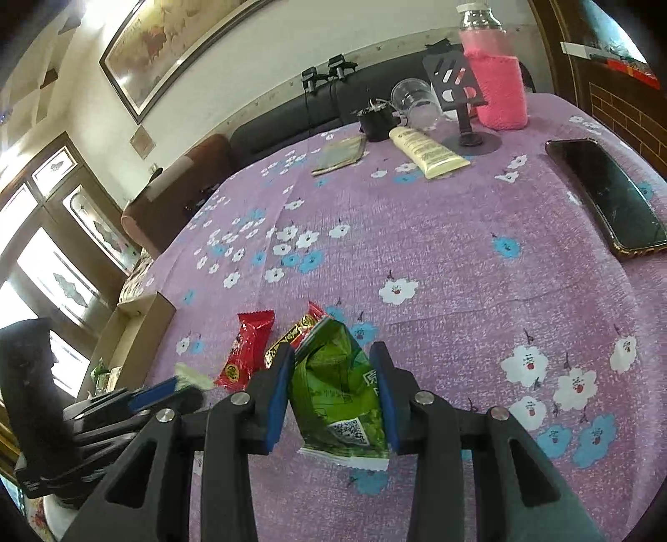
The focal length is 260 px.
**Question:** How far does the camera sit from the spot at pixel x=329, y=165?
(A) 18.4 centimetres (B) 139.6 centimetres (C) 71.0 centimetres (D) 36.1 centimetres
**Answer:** (D)

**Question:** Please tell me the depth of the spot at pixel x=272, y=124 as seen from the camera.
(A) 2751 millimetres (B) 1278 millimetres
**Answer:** (B)

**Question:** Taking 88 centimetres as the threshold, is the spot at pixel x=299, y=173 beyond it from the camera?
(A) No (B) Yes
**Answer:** (A)

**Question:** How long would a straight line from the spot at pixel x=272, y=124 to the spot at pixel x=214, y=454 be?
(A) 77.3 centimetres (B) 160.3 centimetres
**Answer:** (B)

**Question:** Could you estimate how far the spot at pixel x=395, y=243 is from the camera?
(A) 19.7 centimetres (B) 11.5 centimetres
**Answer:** (A)

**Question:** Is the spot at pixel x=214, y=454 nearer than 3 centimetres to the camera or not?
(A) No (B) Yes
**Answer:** (A)

